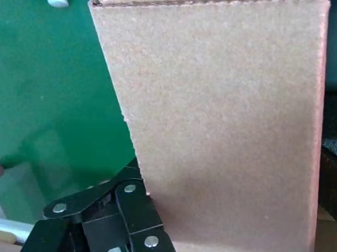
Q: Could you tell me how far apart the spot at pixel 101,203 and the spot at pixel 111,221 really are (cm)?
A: approximately 0.8 cm
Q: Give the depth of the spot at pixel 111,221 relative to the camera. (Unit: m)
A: approximately 0.120 m
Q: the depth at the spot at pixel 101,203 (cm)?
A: approximately 12.4 cm
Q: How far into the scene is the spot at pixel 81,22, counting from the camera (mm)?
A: approximately 1267 mm
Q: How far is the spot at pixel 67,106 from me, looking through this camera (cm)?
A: approximately 154.7 cm
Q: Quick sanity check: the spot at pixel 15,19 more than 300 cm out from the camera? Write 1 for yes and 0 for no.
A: 0
